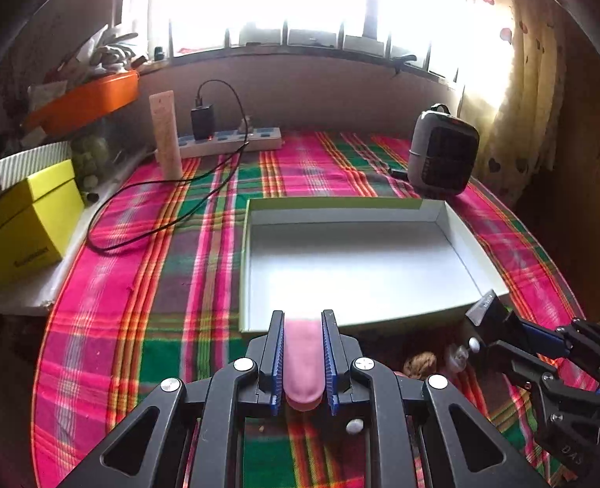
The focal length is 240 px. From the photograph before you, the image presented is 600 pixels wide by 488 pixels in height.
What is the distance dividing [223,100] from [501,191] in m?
0.945

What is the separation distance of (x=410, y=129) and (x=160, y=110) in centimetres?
64.9

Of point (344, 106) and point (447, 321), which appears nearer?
point (447, 321)

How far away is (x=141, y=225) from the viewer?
25.8 cm

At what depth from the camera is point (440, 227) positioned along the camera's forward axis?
10.88 inches

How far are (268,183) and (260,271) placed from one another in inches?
6.31

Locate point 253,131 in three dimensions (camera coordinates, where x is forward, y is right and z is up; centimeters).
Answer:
(44.3, -9.4, 22.7)

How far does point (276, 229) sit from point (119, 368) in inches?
8.15

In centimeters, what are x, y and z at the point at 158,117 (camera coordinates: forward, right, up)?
(27.4, -20.8, 19.0)

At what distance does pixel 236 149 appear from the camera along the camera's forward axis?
0.419 metres

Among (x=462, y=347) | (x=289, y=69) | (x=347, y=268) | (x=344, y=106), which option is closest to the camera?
(x=462, y=347)

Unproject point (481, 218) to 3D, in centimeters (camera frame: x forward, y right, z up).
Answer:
(31.5, 29.9, 4.6)

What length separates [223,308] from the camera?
0.613 feet

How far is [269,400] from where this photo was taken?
6.5 centimetres

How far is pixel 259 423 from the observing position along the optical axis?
0.123 m

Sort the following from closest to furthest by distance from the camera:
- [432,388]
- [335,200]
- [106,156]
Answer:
[432,388] < [335,200] < [106,156]

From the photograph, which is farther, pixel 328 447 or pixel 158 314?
pixel 158 314

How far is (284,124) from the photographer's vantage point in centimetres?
55.7

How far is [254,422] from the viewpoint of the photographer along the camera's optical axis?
123 mm

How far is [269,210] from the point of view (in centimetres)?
25.0

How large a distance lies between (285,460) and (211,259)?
187 mm

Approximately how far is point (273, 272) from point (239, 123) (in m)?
0.470

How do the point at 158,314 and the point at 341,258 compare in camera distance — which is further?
the point at 341,258
